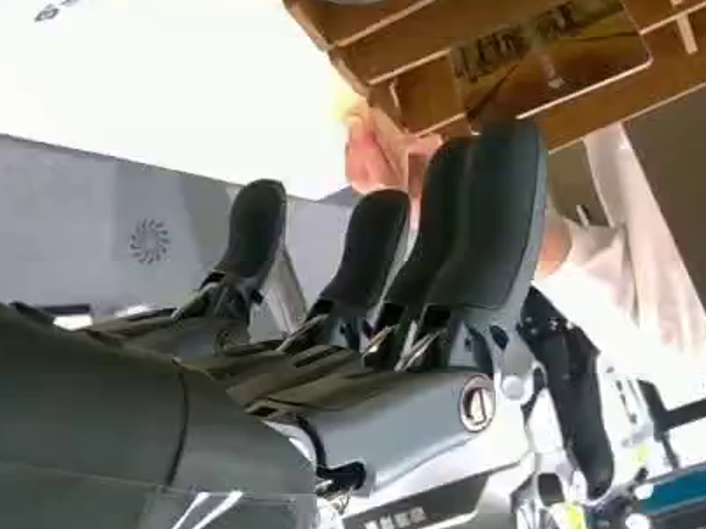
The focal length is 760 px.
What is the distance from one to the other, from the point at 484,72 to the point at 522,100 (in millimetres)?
19

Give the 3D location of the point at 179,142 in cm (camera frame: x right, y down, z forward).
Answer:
(-11.3, -8.1, 50.9)

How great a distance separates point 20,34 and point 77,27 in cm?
2.2

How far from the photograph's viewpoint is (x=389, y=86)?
257 mm

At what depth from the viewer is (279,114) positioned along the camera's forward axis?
520mm

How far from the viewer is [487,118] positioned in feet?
0.697

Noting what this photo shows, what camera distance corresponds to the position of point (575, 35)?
0.213 meters

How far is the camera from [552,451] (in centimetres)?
193.3

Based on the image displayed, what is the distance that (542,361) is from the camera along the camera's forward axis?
2.023m

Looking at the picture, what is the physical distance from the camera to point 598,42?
0.680 ft

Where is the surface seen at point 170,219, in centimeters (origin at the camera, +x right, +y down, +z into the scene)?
(-37.1, -9.5, 160.4)

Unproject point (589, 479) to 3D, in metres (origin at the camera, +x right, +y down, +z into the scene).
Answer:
(0.613, 0.553, 1.945)

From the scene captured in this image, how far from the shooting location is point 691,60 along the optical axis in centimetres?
25.0

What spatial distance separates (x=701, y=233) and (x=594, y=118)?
0.125m

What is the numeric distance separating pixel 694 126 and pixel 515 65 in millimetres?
196

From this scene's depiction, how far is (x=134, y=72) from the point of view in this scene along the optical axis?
38.4 cm
